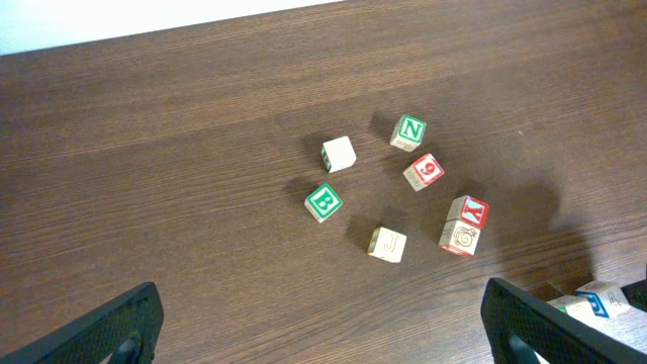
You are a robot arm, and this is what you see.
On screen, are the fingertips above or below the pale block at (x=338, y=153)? Below.
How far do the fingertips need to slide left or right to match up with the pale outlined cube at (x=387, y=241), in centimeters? Right by 6.8 cm.
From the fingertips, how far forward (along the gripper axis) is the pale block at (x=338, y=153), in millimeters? 282 mm.
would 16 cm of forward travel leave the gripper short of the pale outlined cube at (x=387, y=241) Yes.
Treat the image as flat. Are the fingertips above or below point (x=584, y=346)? Above.
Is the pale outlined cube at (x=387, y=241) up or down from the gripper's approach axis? Down.
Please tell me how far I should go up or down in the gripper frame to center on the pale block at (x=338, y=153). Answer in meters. Down by 0.064 m.
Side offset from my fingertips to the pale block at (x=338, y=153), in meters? Right by 0.015 m.
